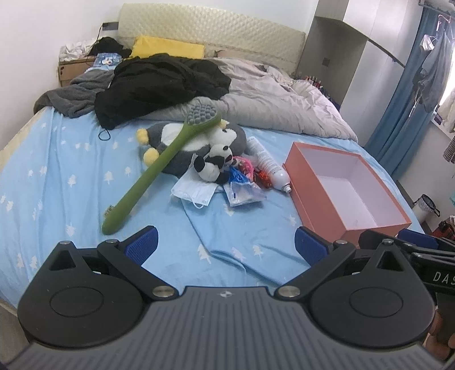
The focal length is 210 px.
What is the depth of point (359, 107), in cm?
191.0
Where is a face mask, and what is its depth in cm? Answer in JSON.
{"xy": [192, 189], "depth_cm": 51.1}
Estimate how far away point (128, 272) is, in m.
0.067
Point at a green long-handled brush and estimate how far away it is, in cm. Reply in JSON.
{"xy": [202, 117], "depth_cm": 56.0}
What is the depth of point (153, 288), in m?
0.060
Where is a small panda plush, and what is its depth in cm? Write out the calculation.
Pixel: (209, 166)
Endpoints: (200, 176), (232, 155)
Size in pixels = sqrt((232 - 200)**2 + (176 - 155)**2) = 38 px
True size ~ 10.0 cm
Distance from the camera = focal length * true size / size in pixels = 210 * 10.0 / 38 = 55.3 cm
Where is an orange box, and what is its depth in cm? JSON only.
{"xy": [340, 198], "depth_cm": 65.3}
